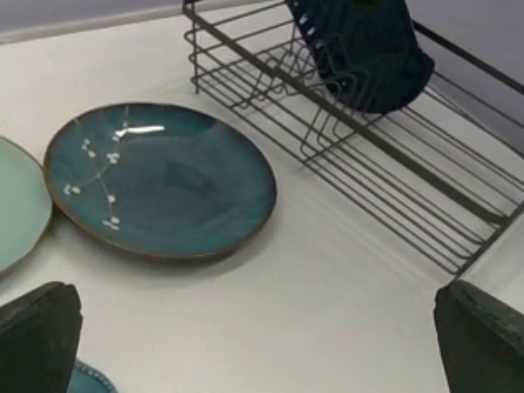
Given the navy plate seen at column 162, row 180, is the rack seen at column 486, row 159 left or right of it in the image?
right
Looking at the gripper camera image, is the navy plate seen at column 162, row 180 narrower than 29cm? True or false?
true
